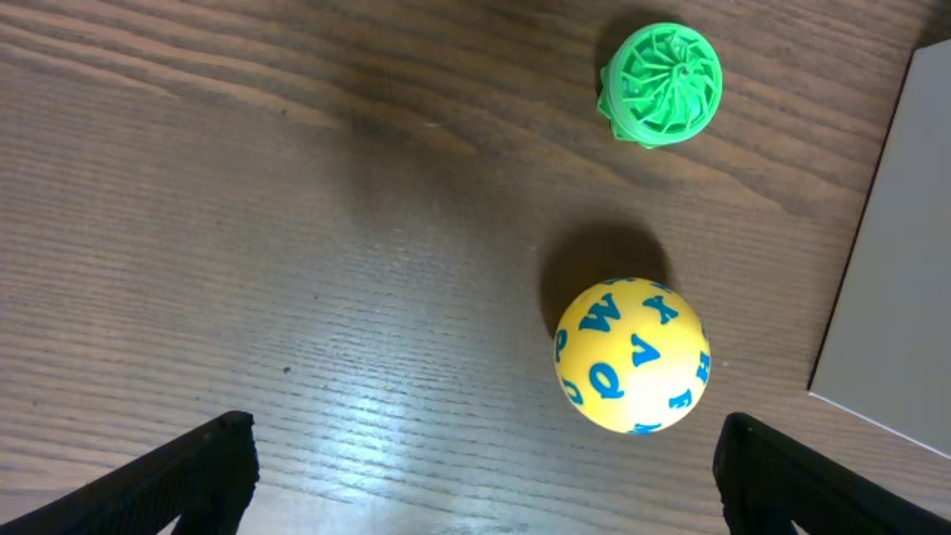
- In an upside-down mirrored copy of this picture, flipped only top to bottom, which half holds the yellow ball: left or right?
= right
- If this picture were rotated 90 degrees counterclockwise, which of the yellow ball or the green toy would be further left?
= the green toy
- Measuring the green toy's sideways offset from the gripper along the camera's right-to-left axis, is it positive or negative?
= negative
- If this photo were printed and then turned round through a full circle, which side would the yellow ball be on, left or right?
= right
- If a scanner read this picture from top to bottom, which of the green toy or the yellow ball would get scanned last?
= the yellow ball
